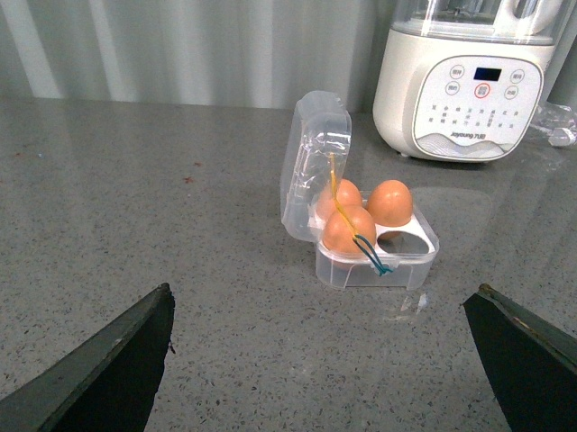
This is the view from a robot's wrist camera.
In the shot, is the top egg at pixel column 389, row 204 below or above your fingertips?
above
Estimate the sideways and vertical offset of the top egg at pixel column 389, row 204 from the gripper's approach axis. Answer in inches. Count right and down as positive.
(+3.1, +2.9)
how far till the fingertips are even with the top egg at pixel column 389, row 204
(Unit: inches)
7.8
